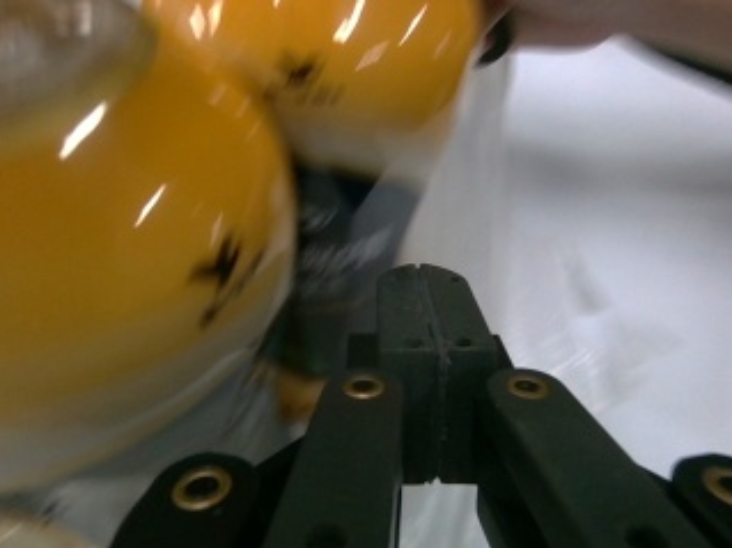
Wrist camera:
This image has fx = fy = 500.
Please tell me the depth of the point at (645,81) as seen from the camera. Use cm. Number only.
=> 34.4
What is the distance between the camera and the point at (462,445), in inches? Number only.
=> 3.2
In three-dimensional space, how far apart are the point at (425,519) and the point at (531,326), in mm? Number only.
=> 89
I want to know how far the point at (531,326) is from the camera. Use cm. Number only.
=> 20.3
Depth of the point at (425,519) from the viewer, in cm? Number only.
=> 15.3
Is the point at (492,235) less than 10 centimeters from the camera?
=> nope
